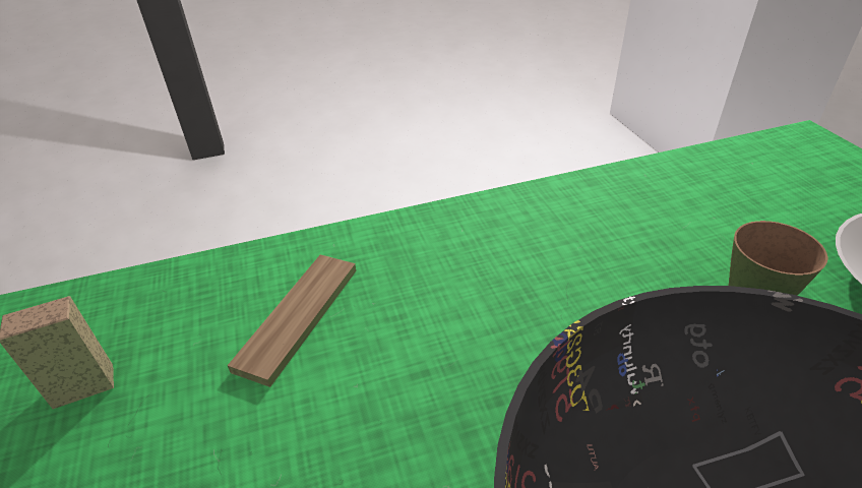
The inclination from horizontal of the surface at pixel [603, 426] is 41°.
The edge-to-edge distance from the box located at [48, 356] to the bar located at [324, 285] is 7.4 centimeters.
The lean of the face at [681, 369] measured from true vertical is 42°.
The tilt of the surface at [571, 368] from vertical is 22°.
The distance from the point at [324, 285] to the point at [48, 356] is 17.7 centimeters.
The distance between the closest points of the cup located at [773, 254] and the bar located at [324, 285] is 27.6 centimeters.
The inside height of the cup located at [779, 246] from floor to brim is 4.2 centimeters.
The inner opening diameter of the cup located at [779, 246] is 5.5 centimeters.
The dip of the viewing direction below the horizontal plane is 40°.
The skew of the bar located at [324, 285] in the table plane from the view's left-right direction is 68°.
